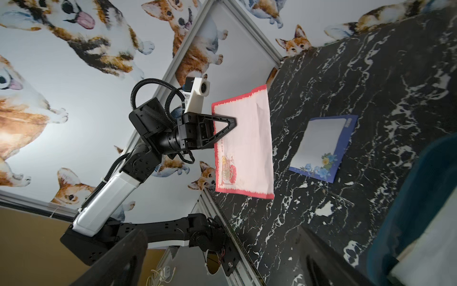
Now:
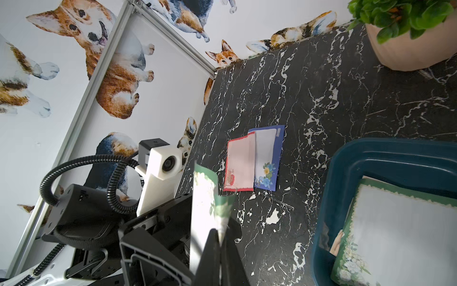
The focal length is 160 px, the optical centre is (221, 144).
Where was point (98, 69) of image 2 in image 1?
[180, 49]
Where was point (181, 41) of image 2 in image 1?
[253, 28]
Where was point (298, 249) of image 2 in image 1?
[351, 247]
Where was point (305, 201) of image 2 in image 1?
[372, 200]
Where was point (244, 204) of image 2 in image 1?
[293, 191]
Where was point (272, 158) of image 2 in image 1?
[335, 149]
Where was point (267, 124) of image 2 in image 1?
[335, 114]
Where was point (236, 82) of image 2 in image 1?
[304, 70]
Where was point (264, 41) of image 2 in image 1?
[348, 25]
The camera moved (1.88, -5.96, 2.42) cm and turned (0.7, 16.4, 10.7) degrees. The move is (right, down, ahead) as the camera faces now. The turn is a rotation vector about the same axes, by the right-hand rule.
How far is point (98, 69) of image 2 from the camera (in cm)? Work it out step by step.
In image 1: (180, 49)
Lens distortion: small, but non-square pixels can throw off triangulation
Depth ≈ 55.0 cm
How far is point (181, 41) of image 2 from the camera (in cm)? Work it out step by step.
In image 1: (253, 28)
Lens distortion: small, but non-square pixels can throw off triangulation
Depth ≈ 70.7 cm
